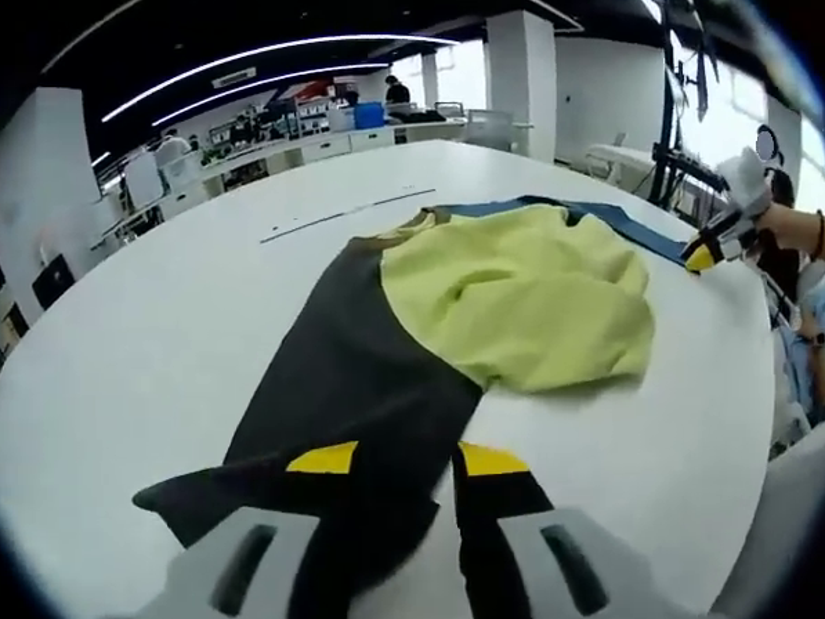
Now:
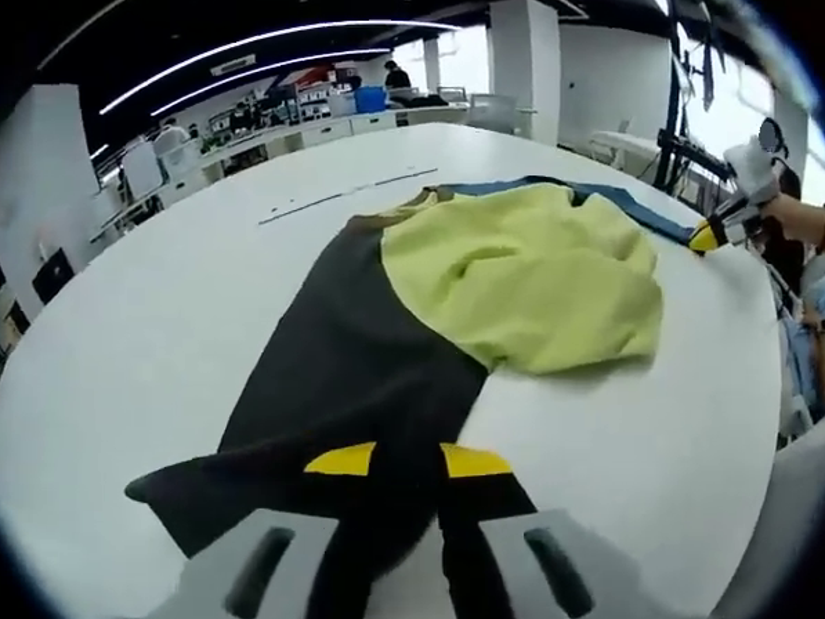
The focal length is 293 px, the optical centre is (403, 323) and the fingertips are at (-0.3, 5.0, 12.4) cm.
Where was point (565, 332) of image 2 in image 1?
[559, 351]
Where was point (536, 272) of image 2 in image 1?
[532, 293]
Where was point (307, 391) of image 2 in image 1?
[312, 407]
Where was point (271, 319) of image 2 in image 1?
[274, 338]
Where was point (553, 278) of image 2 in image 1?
[548, 299]
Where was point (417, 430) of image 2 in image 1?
[413, 446]
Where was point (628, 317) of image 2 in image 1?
[619, 336]
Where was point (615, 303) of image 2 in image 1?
[607, 323]
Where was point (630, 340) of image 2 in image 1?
[621, 358]
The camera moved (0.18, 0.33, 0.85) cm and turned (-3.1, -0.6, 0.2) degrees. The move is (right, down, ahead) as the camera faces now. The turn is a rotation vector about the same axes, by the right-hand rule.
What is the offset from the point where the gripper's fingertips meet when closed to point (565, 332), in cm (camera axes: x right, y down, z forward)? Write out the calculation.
Match in image 1: (559, 351)
Lens distortion: too large to triangulate
Estimated depth ≈ 15.3 cm
Right of the camera ≈ 9.5 cm
Down from the camera ≈ 0.5 cm
From the fingertips = (right, down, depth) − fingertips = (9.5, 0.5, 15.3) − (-0.3, 5.0, 12.4) = (9.8, -4.5, 2.9) cm
Between the fingers? no
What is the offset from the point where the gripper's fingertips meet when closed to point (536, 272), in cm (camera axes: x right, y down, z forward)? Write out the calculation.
Match in image 1: (532, 293)
Lens distortion: small
With the camera's turn undone = (532, 293) rotated by (3.1, 0.6, -0.2) degrees = (536, 276)
Parallax in y = 276 − 272 = 4 px, too small to triangulate
Estimated depth ≈ 17.5 cm
Right of the camera ≈ 8.7 cm
Down from the camera ≈ -3.3 cm
From the fingertips = (right, down, depth) − fingertips = (8.7, -3.3, 17.5) − (-0.3, 5.0, 12.4) = (9.0, -8.3, 5.1) cm
Between the fingers? no
